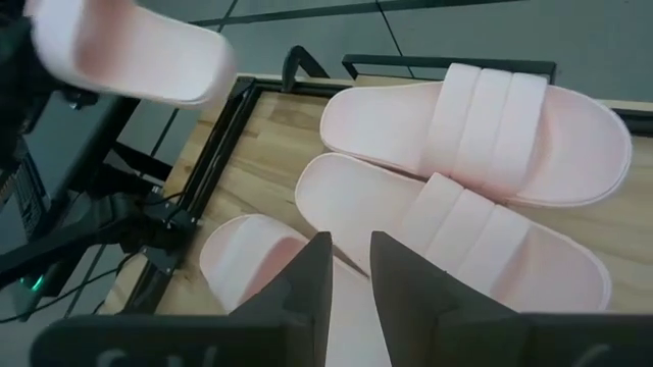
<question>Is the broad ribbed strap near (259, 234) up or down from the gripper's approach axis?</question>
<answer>down</answer>
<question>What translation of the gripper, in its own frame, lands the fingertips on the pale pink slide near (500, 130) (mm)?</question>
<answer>113 millimeters to the right, 10 millimeters up, 135 millimeters forward</answer>
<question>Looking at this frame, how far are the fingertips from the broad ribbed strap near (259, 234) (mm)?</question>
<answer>219 millimeters</answer>
